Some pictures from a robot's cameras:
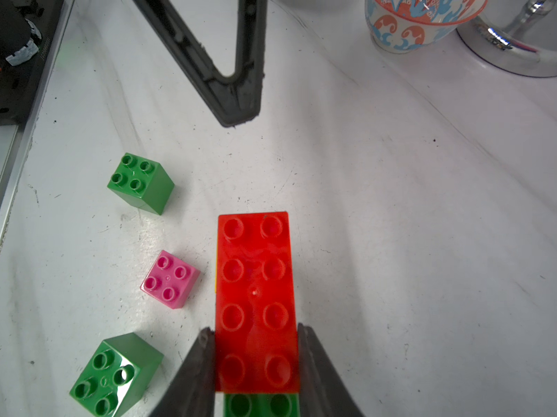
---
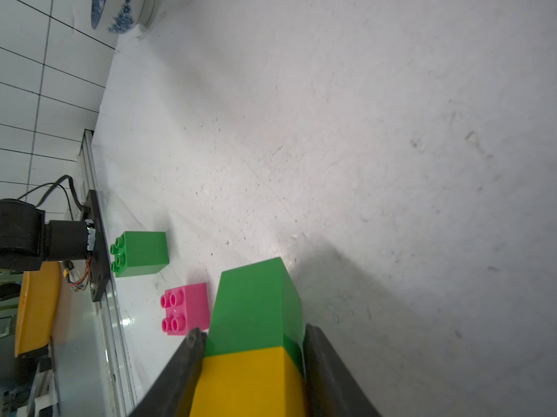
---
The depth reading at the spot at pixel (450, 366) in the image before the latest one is 7.6 in.
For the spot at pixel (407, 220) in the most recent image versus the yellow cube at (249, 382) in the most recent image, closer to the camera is the yellow cube at (249, 382) in the most recent image.
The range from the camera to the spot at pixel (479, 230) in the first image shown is 9.2 in.
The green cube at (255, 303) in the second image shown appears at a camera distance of 3.7 in.
